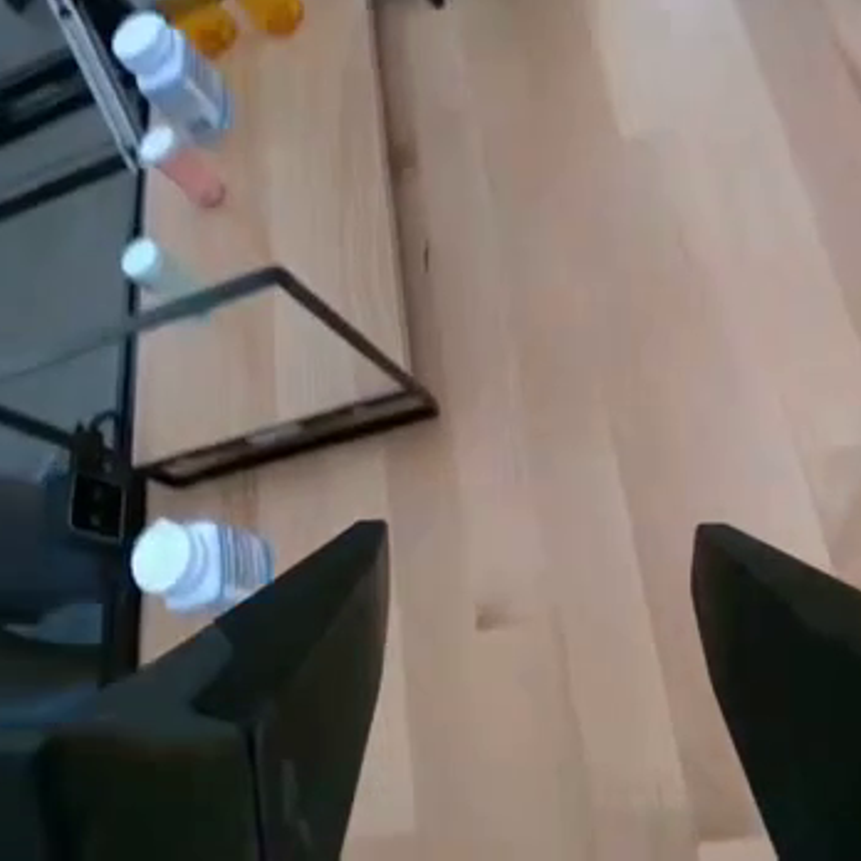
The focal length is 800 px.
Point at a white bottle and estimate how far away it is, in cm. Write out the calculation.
Location: (179, 77)
Opposite edges: (150, 100), (196, 54)
Span in pixels = sqrt((196 - 150)**2 + (100 - 54)**2) = 65 px
True span ~ 4.6 cm
Depth = focal length * true span / span in pixels = 800 * 4.6 / 65 = 56.6 cm
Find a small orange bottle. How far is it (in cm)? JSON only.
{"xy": [206, 23], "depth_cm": 62.2}
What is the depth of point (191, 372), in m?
0.530
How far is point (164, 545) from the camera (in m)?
0.442
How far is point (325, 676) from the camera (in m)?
0.072
